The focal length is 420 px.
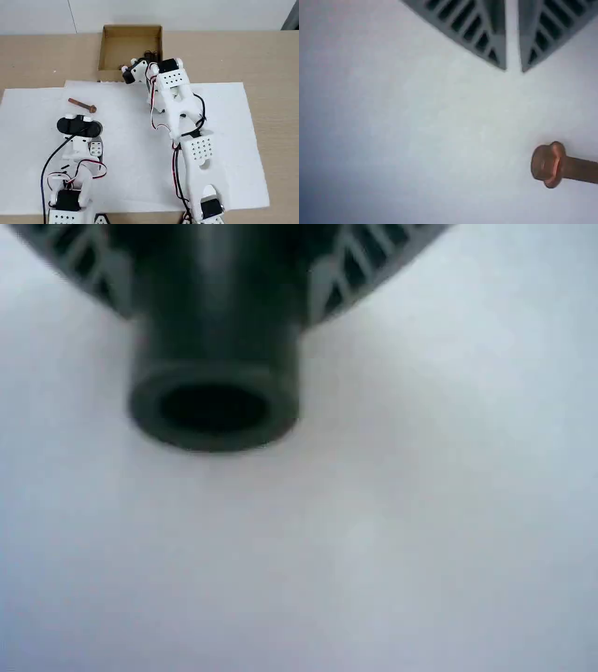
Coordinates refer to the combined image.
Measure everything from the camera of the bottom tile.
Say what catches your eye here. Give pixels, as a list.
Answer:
- black sleeve (215, 402)

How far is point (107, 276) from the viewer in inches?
2.94
